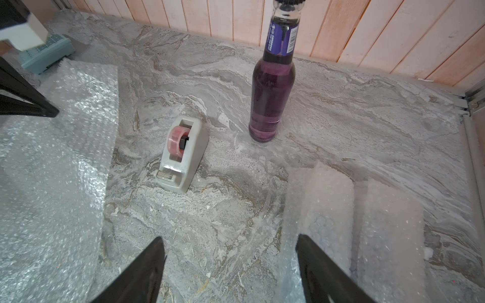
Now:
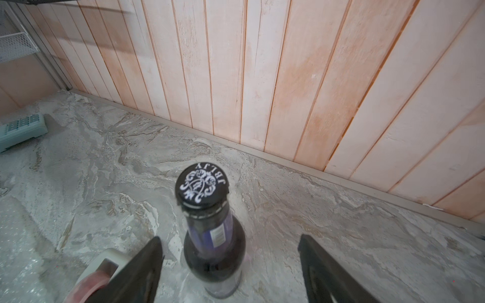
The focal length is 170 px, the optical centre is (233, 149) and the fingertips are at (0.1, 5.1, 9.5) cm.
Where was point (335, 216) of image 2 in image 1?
[346, 90]
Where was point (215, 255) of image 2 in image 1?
[283, 61]
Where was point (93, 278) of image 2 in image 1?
[179, 128]
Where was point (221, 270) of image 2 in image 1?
[279, 88]
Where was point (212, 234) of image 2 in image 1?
[291, 33]
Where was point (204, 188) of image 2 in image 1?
out of view
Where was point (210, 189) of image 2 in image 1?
out of view
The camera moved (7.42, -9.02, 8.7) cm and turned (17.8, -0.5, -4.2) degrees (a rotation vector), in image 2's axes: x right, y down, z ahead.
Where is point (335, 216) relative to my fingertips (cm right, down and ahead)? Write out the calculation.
Same point in image 1: (346, 90)
Lens distortion: small, but non-square pixels can throw off triangulation
Depth ≈ 29.1 cm
Right of the camera ≈ 17.7 cm
Down from the camera ≈ 10.7 cm
Offset = (right, down, depth) - fingertips = (17.7, 10.7, 29.1) - (0.1, 5.1, 9.5) = (17.6, 5.6, 19.6) cm
Between the fingers? no
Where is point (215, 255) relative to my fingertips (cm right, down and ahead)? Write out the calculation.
Same point in image 1: (283, 61)
Lens distortion: small, but non-square pixels can throw off triangulation
Depth ≈ 11.7 cm
Right of the camera ≈ -1.2 cm
Down from the camera ≈ 6.9 cm
Offset = (right, down, depth) - fingertips = (-1.2, 6.9, 11.7) - (0.1, 5.1, 9.5) = (-1.3, 1.8, 2.2) cm
Between the fingers? no
